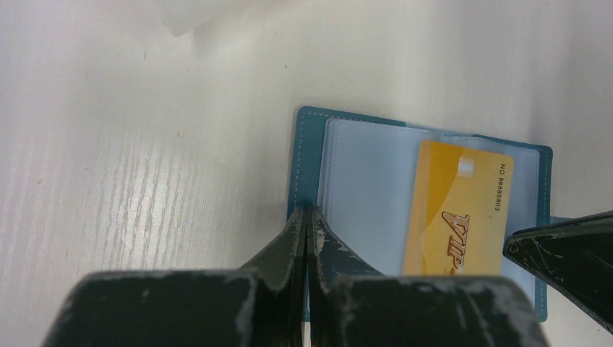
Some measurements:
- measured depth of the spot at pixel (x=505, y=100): 18.5 cm.
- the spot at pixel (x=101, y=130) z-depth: 13.2 cm.
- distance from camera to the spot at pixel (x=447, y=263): 15.5 cm.
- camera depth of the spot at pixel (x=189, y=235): 14.0 cm.
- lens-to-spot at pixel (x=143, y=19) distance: 13.7 cm.
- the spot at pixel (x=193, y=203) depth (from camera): 14.1 cm.
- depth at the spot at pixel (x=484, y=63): 18.1 cm.
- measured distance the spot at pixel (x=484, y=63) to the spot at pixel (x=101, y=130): 20.3 cm.
